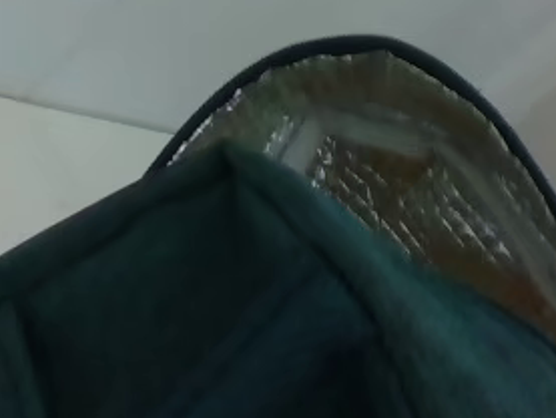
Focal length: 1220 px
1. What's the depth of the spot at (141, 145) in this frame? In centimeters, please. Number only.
77.0
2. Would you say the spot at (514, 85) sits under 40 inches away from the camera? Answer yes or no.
No
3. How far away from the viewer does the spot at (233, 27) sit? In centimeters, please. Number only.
74.2
